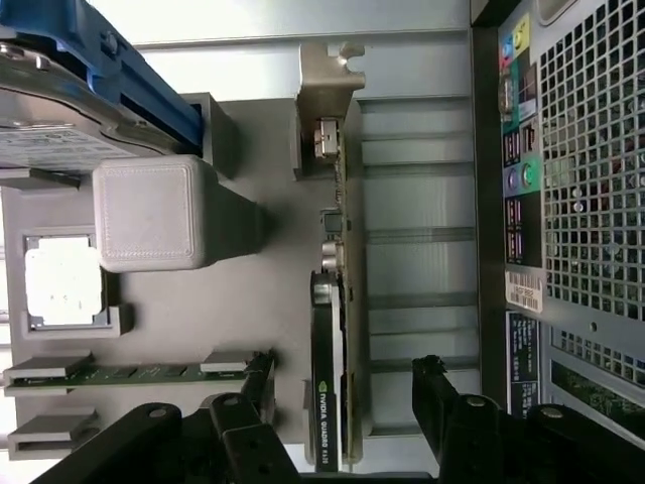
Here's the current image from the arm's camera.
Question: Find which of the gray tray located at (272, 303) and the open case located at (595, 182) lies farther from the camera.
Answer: Of the pair the gray tray located at (272, 303) and the open case located at (595, 182), the one farther out is the gray tray.

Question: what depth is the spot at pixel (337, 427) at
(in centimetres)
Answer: In this image, the depth of the spot at pixel (337, 427) is roughly 16.7 centimetres.

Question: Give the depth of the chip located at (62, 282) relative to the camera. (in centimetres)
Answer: The camera sees the chip located at (62, 282) at a depth of 22.5 centimetres.

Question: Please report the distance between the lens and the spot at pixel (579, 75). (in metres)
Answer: The spot at pixel (579, 75) is at a depth of 0.156 metres.

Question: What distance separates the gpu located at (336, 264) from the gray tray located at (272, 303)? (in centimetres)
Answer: The straight-line distance between the gpu located at (336, 264) and the gray tray located at (272, 303) is 8.7 centimetres.

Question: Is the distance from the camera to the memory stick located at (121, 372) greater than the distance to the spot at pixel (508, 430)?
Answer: Yes.

